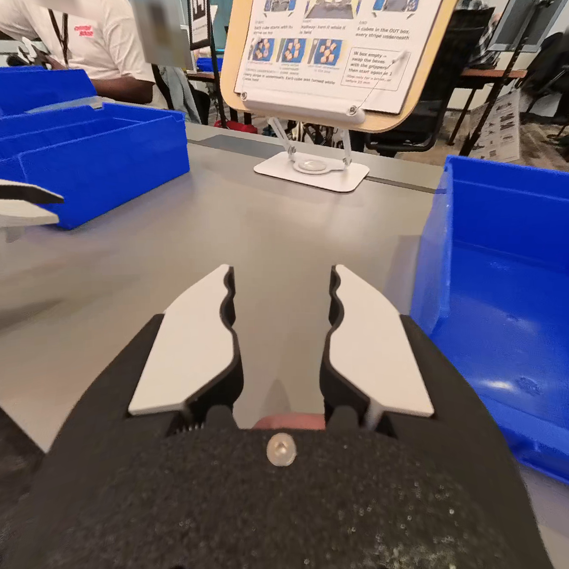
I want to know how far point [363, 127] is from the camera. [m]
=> 0.357 m
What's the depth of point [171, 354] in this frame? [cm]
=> 7.4 cm
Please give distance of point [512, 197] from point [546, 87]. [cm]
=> 609.8 cm
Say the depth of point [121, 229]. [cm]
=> 34.5 cm
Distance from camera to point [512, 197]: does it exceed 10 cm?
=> yes
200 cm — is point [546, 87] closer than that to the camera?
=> no
